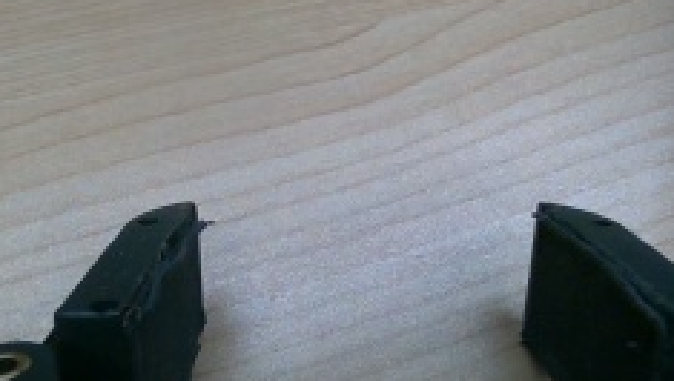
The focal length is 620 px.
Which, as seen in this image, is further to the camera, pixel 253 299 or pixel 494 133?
pixel 494 133

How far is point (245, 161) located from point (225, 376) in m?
0.04

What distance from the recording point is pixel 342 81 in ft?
0.46

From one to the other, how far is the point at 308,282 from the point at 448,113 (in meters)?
0.05

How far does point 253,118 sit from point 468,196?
0.05m

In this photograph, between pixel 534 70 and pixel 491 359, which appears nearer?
pixel 491 359

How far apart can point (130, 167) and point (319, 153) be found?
38 millimetres

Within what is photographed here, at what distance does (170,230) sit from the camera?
0.268 ft

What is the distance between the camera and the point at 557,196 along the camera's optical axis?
0.12 meters

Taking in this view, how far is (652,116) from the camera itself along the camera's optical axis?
0.447 ft

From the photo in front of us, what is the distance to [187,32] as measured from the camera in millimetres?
146

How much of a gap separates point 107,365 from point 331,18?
10.7 cm

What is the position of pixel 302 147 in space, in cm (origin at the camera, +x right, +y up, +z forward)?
(-0.7, 0.9, 12.9)

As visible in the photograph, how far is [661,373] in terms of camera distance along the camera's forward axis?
0.07 meters

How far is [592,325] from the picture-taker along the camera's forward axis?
0.08 m

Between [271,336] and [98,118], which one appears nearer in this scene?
[271,336]

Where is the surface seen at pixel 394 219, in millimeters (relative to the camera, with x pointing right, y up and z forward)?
(11, -6, 120)

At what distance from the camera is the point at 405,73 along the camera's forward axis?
0.14 meters

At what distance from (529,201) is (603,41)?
0.164ft

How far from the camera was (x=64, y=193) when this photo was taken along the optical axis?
4.75 inches

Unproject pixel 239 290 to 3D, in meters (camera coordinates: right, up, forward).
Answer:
(-0.018, -0.018, 0.111)
